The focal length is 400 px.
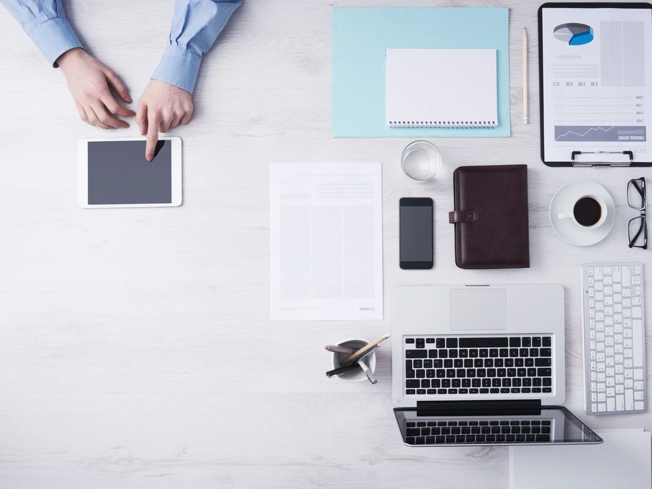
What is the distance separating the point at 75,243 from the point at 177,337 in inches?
12.8

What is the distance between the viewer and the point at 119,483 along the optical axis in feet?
3.07

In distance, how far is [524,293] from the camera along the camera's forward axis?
0.91 m

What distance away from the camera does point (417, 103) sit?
928 mm

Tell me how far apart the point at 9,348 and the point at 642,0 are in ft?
5.56

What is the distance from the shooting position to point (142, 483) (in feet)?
3.06

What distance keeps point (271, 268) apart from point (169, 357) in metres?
0.31

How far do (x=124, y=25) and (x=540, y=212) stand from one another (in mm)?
1060

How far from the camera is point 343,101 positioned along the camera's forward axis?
3.06 feet

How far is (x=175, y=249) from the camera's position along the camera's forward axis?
94 cm

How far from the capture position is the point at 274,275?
931mm

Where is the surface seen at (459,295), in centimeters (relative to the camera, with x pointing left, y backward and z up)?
(-30, -91, -12)

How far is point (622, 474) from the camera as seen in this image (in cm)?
89

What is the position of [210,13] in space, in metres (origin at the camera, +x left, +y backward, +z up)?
(0.25, -0.89, 0.51)

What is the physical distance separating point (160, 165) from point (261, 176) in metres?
0.23

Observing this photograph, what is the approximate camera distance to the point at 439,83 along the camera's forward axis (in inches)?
36.4

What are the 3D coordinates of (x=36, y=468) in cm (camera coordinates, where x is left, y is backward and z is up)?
(67, -94, -52)

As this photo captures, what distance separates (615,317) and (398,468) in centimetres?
60
